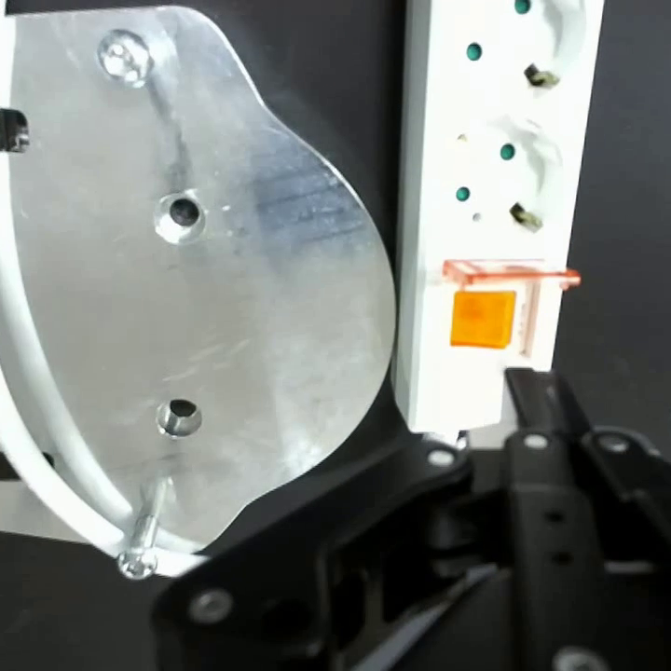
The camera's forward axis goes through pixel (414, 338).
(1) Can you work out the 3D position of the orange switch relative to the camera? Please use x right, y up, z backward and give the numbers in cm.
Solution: [2.3, 1.0, -22.2]
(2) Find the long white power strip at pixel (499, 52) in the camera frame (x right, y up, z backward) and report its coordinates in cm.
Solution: [2.5, 8.3, -19.8]
